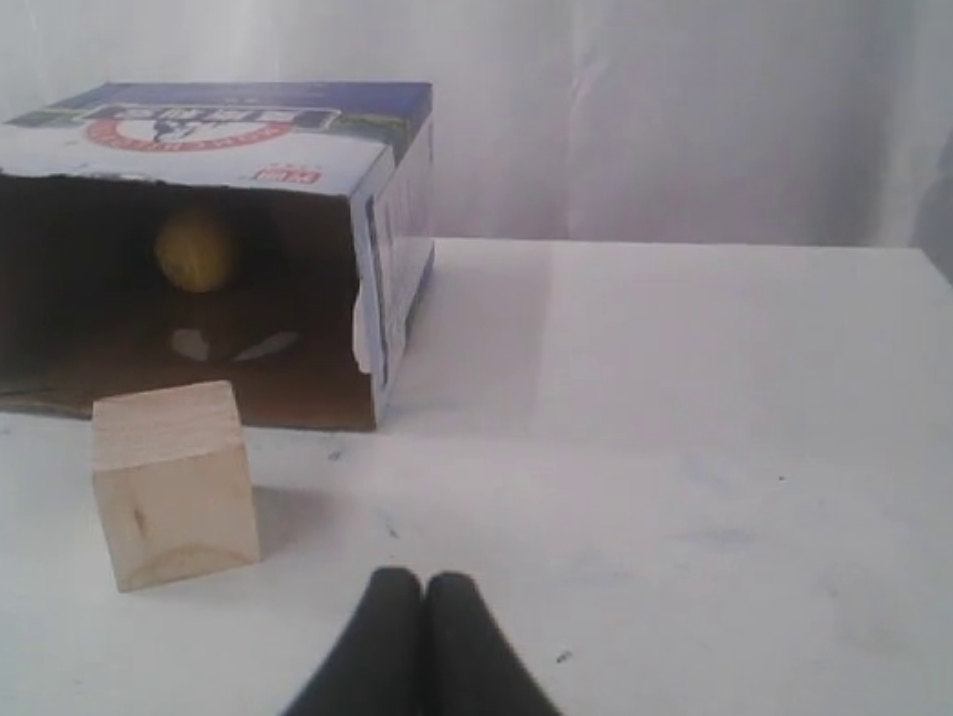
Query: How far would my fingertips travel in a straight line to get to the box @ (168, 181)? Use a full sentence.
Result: From the fingertips, the distance to the box @ (168, 181) comes to 36.8 cm.
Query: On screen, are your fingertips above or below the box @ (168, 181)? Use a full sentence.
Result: In the photo, the fingertips are below the box @ (168, 181).
